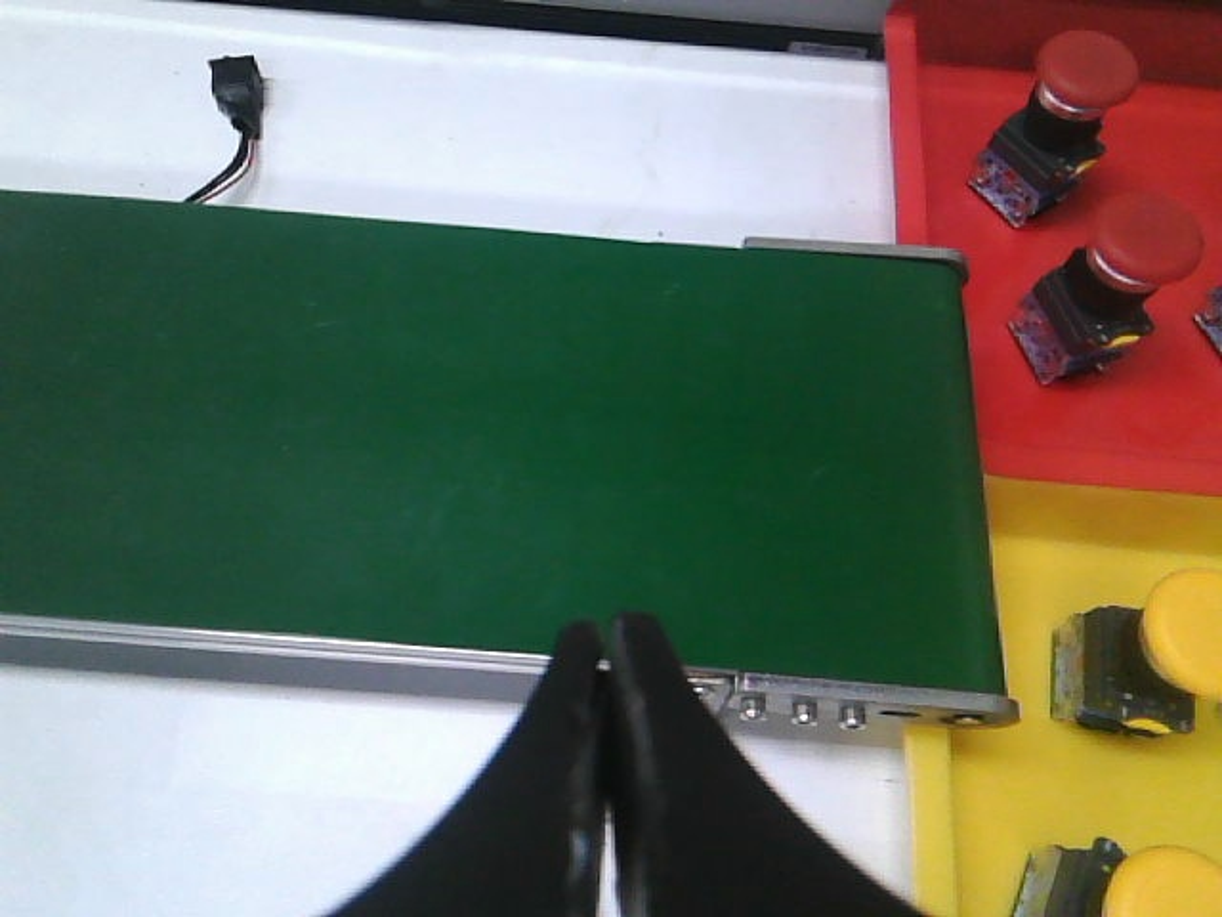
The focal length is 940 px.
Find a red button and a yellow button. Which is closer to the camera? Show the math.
Red button: pixel (1083, 67), depth: about 35.9 cm
Yellow button: pixel (1180, 619), depth: about 26.6 cm
Compare the depths: 26.6 < 35.9
Closer to the camera: yellow button
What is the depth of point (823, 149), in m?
0.440
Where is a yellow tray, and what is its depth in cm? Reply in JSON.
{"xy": [999, 793], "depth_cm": 31.6}
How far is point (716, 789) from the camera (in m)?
0.077
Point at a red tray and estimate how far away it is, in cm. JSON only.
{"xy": [1138, 425], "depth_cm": 37.7}
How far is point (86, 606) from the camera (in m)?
0.270
